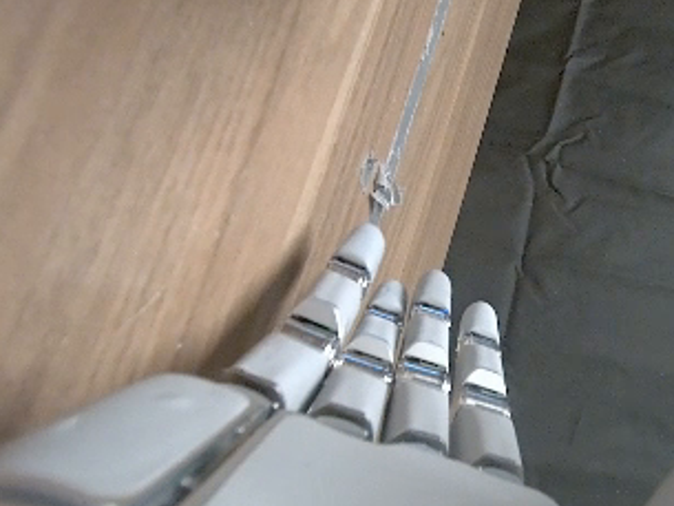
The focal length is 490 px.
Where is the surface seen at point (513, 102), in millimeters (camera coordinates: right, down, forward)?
(202, -161, 556)

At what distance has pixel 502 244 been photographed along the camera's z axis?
1.687 ft

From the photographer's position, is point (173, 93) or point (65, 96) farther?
point (173, 93)

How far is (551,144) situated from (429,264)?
21.5cm

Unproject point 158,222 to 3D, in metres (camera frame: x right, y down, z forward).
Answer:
(-0.038, -0.005, 0.130)

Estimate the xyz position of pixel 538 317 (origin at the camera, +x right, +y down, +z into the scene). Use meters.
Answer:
(0.209, 0.060, 0.482)

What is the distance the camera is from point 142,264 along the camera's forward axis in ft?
0.420

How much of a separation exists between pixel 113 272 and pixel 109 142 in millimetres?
25

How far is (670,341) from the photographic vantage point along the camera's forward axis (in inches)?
17.18

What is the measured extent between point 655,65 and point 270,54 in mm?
551

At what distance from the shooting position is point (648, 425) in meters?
0.421

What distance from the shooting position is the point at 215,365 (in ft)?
0.537

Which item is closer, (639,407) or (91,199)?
(91,199)

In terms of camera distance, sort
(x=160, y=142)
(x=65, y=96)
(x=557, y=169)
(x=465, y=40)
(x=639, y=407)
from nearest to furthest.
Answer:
(x=65, y=96), (x=160, y=142), (x=465, y=40), (x=639, y=407), (x=557, y=169)

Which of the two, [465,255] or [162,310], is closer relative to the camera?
[162,310]

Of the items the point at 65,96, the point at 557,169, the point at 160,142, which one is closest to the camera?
the point at 65,96

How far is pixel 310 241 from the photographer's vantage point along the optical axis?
0.206m

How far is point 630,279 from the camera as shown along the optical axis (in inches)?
18.30

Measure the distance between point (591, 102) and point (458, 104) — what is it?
0.783 feet

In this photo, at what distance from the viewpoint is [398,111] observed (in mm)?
269

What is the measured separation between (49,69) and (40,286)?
1.34 inches

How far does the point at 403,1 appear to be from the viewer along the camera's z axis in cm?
23.9

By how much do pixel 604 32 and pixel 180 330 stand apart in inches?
23.51
